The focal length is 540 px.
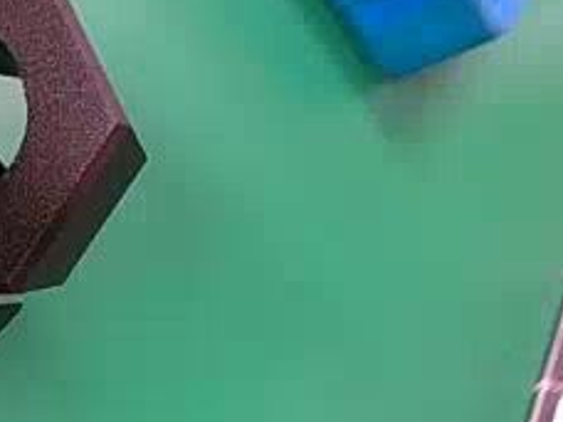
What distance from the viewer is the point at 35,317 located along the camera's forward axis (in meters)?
0.252

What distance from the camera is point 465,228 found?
1.708 feet

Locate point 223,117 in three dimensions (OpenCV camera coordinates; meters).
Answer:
(-0.039, -0.061, 0.351)

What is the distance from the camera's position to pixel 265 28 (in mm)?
389

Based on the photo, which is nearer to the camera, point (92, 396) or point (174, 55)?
point (92, 396)

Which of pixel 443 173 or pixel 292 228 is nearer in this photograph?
pixel 292 228

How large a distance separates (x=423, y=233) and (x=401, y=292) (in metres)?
0.063

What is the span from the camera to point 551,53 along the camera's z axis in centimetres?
70.7

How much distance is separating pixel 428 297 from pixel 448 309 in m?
0.030

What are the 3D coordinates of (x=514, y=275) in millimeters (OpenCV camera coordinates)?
(240, 67, 569)

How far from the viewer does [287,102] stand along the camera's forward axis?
1.286 feet

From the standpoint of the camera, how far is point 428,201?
0.489m

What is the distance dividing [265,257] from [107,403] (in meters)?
0.137

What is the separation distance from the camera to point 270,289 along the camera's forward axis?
35.4 cm

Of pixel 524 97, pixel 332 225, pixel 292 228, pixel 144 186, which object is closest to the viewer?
pixel 144 186

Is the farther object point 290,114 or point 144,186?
point 290,114

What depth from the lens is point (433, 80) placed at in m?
0.523

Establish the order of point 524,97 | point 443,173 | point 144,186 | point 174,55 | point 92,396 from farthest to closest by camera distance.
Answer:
point 524,97
point 443,173
point 174,55
point 144,186
point 92,396

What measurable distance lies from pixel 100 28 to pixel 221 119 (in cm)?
9.1

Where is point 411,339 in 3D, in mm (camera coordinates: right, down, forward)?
(106, 106, 442)

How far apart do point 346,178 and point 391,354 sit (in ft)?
0.469

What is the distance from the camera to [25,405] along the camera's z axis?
0.242 m

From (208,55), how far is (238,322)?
0.173m
